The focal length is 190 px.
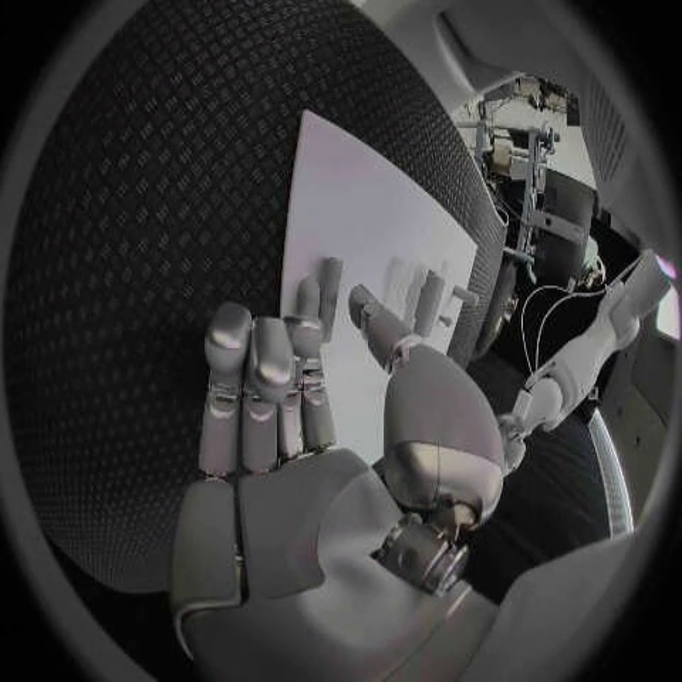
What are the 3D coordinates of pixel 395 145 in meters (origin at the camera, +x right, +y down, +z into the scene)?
(0.053, -0.139, 0.131)

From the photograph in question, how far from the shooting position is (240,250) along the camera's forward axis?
0.103 m

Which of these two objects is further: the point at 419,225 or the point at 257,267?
the point at 419,225

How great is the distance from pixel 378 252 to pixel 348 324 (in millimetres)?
60

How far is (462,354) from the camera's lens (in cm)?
52.1

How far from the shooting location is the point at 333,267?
12.5 centimetres

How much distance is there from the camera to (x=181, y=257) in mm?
84

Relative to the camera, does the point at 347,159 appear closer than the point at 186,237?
No

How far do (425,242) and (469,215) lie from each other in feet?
0.535

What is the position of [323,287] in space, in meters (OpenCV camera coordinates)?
(-0.010, -0.031, 0.137)

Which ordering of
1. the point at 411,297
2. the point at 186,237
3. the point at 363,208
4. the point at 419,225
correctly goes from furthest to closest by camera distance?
the point at 411,297, the point at 419,225, the point at 363,208, the point at 186,237

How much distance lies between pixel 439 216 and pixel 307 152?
0.181 metres

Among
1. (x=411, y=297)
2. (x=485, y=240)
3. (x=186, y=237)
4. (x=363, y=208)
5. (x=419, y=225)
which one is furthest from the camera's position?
(x=485, y=240)

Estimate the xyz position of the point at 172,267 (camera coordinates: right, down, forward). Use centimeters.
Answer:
(-9.5, -3.3, 8.3)

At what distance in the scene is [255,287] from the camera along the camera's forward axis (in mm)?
117

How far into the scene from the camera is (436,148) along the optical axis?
15.8 centimetres

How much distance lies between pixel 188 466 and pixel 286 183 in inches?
7.99

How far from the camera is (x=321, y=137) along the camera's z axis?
0.320 ft

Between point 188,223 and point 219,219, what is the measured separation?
0.019 meters

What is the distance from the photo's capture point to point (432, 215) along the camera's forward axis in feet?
0.621

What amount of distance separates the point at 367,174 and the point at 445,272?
0.179m

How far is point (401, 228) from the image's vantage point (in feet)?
0.548

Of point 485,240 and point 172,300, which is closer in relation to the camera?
point 172,300
